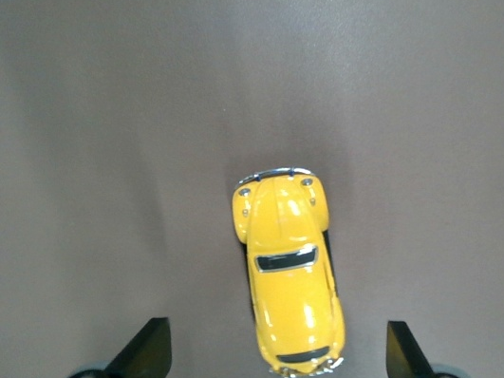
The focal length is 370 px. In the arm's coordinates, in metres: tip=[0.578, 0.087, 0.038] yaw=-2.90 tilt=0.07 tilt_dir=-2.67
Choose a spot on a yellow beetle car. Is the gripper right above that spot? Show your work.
Yellow beetle car: pixel (287, 276)
Spot straight below the gripper: (281, 318)
Gap right in the image ≈ 0.003 m
Gap up in the image ≈ 0.020 m
Image right, in the arm's axes = (cos(yaw), sin(yaw)) = (cos(-2.90), sin(-2.90)) = (-0.971, -0.239)
Image up, in the arm's axes = (-sin(yaw), cos(yaw)) = (0.239, -0.971)
Move = gap right × image right + gap up × image up = 0.003 × (-0.971, -0.239) + 0.020 × (0.239, -0.971) = (0.002, -0.020) m
Target = tip + move = (0.578, 0.087) + (0.002, -0.020) = (0.580, 0.067) m
Length of the move = √(0.002² + (-0.020)²) = 0.02010 m
Lined up (within 0.02 m)? 0.02010 ≥ 0.02, so no
